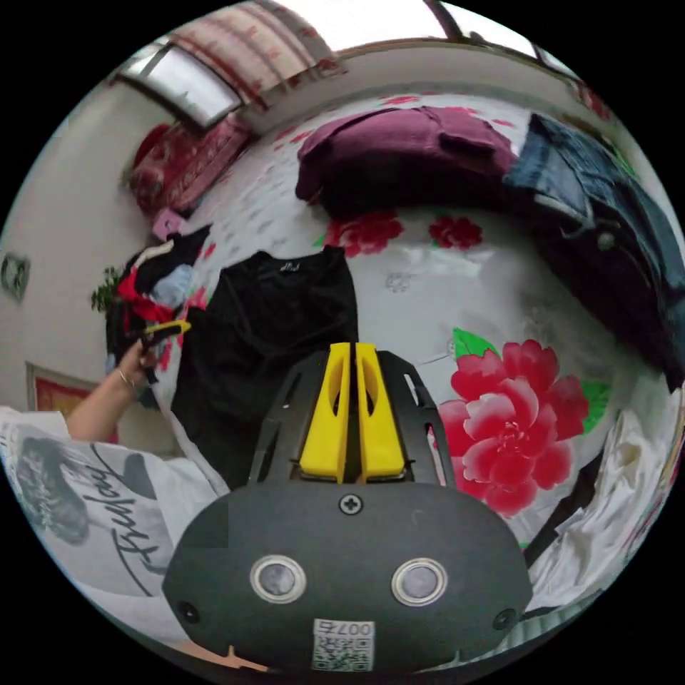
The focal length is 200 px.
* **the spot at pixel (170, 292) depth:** 0.600 meters
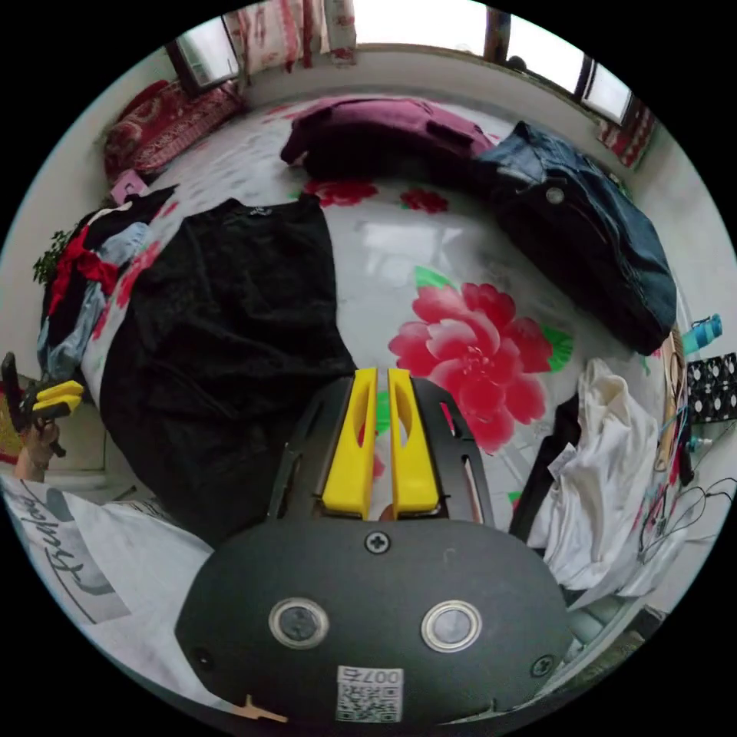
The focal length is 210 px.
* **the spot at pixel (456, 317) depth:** 0.269 meters
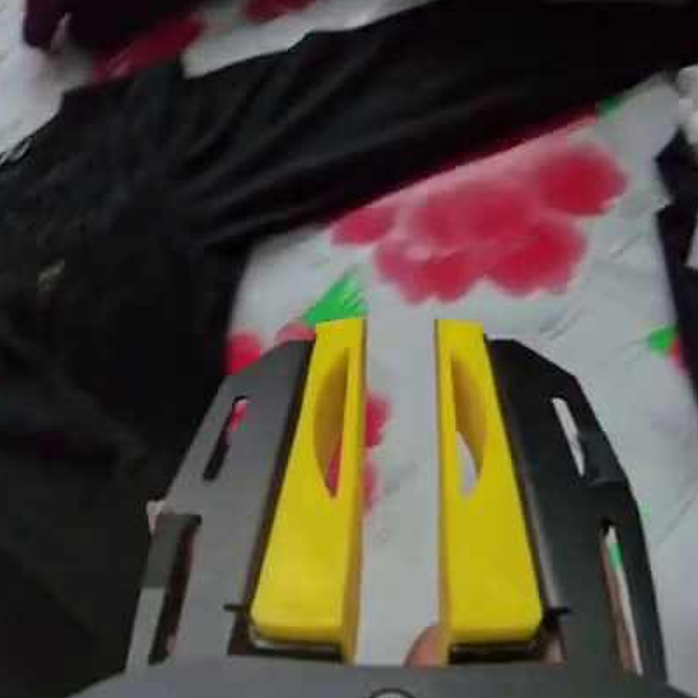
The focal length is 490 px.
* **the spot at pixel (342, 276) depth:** 0.333 meters
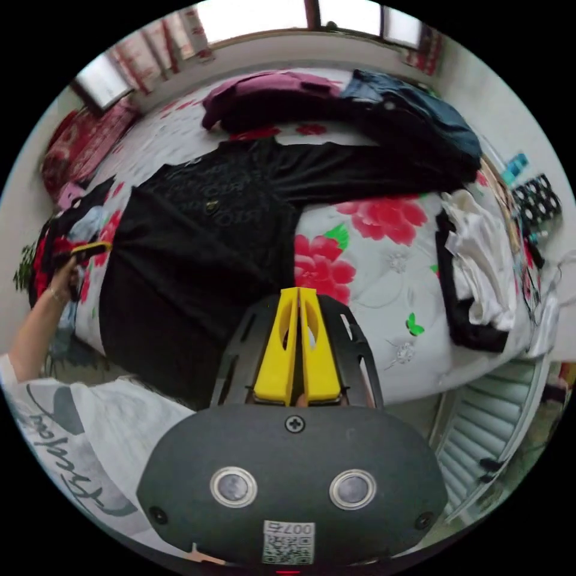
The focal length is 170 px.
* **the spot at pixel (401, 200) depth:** 0.292 meters
